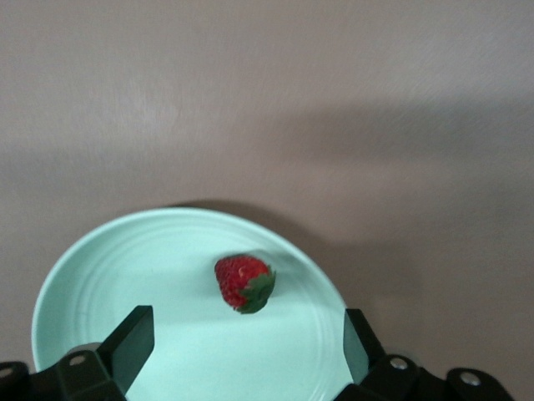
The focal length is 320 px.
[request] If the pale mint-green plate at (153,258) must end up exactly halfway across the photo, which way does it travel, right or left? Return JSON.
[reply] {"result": "right"}
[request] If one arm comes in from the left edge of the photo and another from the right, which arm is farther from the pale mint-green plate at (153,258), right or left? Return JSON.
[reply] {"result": "right"}
